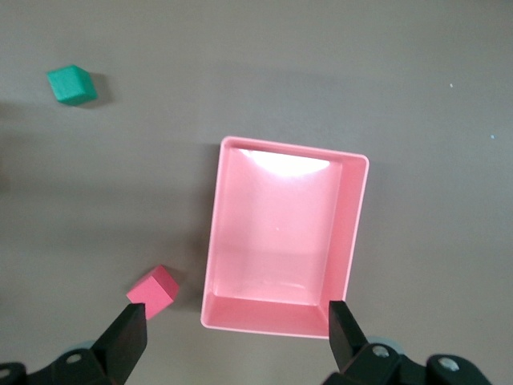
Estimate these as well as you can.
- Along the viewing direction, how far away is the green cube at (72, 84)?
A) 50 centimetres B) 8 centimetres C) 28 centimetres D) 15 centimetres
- A) 50 centimetres
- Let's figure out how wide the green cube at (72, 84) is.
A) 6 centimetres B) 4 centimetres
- A) 6 centimetres
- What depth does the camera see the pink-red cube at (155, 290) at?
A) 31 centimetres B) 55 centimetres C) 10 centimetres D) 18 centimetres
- B) 55 centimetres
